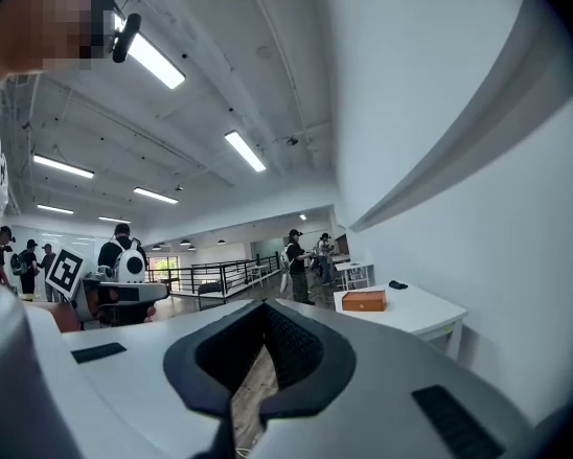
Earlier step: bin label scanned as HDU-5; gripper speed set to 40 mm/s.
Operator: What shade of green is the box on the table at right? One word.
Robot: Orange-brown
Operator: How much more distant than the surface at (180, 133) is the surface at (179, 207)? Give it in m. Round it.
Robot: Looks like 2.7 m.
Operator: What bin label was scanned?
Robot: HDU-5
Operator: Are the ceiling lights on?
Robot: Yes, they are lit.
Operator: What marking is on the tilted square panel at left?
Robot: A black-and-white fiducial marker pattern
Operator: Checking: how far is the box at pixel (364, 299) from my camera right now? Give it in m. Round it.
Robot: 0.8 m.
Operator: What's the distance from my viewpoint to the surface at (182, 285)? Give it in m. Round it.
Robot: It's roughly 4.8 m from the lens.
Operator: How much distance separates the camera from the surface at (242, 116)? Give it in m. Round it.
Robot: Around 2.0 m.
